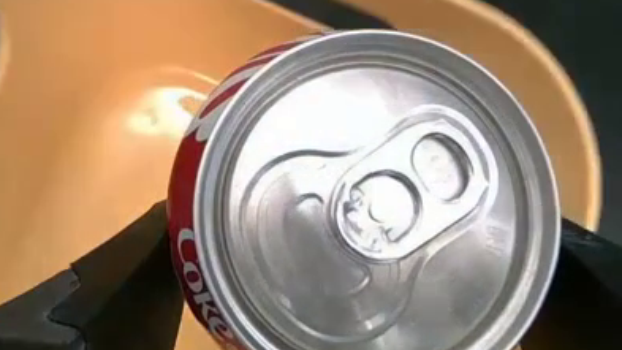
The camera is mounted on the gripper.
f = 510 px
What is the depth value of the red can near column 366, row 222 in cm? Format: JSON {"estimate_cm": 7.6}
